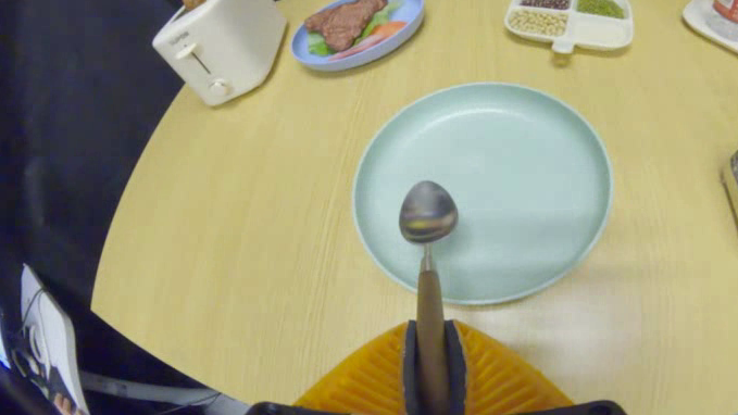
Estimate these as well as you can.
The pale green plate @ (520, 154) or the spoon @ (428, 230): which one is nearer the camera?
spoon
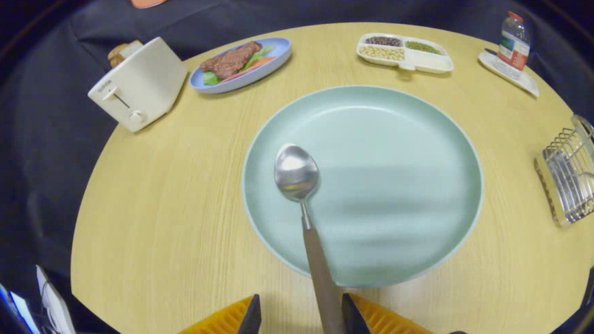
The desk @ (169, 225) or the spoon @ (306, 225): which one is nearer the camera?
spoon
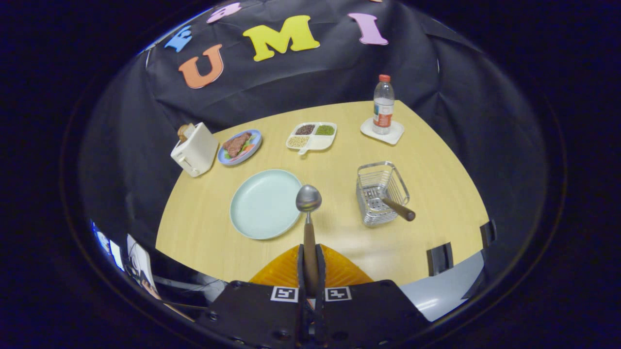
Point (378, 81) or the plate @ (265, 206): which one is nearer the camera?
plate @ (265, 206)
